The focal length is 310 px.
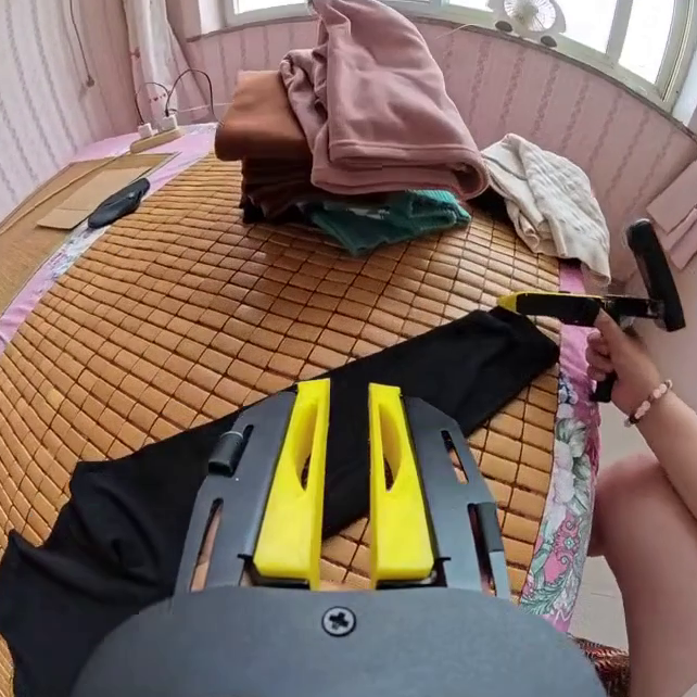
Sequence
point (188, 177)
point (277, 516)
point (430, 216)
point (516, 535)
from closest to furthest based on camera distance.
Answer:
1. point (277, 516)
2. point (516, 535)
3. point (430, 216)
4. point (188, 177)

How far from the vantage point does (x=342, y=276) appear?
1.325 ft

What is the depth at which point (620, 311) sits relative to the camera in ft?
0.863

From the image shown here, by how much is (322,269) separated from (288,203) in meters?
0.105

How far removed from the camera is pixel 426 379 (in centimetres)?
31.0

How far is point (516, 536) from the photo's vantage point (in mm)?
223

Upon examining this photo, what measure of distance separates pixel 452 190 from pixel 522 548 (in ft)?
1.409

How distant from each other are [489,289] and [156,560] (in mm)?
503

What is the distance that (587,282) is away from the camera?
44.1 centimetres

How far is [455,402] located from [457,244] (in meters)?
0.274

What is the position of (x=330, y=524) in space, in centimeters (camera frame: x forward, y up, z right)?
(22.8, -14.6, -1.5)

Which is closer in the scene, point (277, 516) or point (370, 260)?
point (277, 516)

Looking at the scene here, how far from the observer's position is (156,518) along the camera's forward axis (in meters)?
0.230

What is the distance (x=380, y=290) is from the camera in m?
0.389

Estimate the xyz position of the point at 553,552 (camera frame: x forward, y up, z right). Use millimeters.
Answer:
(214, -192, 201)

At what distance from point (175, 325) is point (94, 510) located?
243 mm

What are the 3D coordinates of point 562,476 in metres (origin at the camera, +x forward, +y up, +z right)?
(0.256, -0.129, 0.227)

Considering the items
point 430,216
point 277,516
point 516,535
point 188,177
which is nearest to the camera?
point 277,516

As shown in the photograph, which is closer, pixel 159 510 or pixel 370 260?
pixel 159 510

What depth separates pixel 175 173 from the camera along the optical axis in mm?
656

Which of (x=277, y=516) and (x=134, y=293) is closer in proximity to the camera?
(x=277, y=516)

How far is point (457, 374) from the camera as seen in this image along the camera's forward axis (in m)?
0.311

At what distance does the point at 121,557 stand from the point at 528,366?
481 millimetres
